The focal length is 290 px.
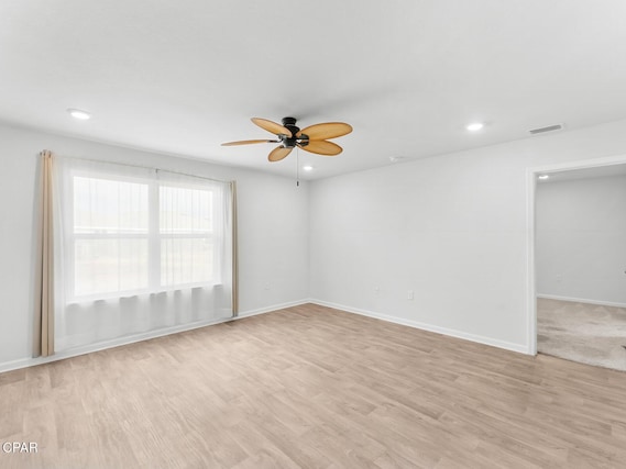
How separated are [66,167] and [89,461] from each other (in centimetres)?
304

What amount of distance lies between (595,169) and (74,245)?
796cm

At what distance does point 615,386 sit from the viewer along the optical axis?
2.69 meters

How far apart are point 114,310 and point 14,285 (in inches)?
38.9

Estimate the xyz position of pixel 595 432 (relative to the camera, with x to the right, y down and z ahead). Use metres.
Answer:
(2.00, 1.40, 2.08)

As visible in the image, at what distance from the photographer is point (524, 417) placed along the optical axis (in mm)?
2228

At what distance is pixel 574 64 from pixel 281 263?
4.66 m

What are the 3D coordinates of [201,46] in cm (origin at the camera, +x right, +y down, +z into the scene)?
(-67, -113, 174)

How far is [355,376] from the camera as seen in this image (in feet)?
9.54

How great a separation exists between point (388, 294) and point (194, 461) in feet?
11.9

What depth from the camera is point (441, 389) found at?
8.67ft

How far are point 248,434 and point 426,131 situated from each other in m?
3.32

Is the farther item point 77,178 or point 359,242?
point 359,242

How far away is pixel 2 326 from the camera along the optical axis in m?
2.98

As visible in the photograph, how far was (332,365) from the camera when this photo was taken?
3157mm

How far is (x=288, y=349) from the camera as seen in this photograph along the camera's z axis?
3572 mm

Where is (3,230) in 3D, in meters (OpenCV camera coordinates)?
(-3.22, -0.05, 2.99)

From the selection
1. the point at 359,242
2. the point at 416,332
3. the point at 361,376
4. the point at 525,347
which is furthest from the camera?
the point at 359,242

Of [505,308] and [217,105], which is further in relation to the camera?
[505,308]

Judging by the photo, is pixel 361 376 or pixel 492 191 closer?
pixel 361 376

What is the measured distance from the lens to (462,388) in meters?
2.66

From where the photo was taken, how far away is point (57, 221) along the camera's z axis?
3239 mm

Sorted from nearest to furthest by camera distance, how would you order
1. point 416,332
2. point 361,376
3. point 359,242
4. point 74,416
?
1. point 74,416
2. point 361,376
3. point 416,332
4. point 359,242
